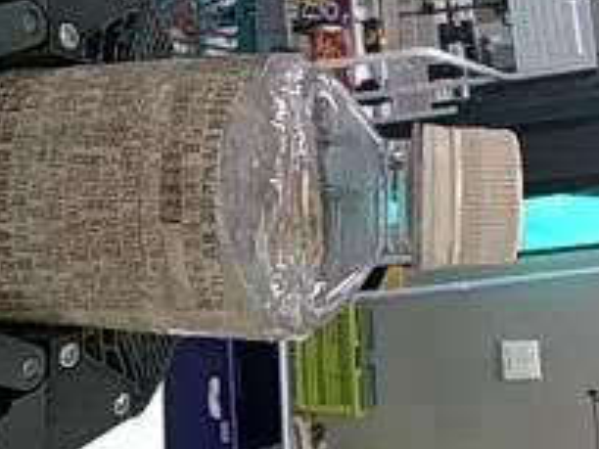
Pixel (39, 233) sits 5.4in from the camera.
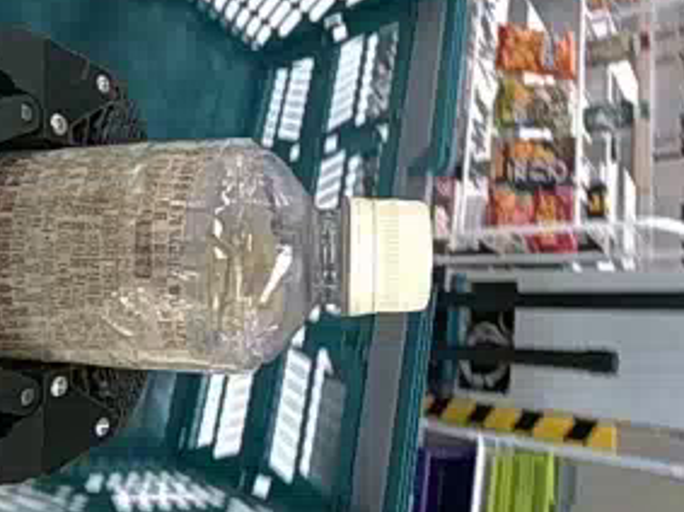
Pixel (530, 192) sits 55.0in from the camera.
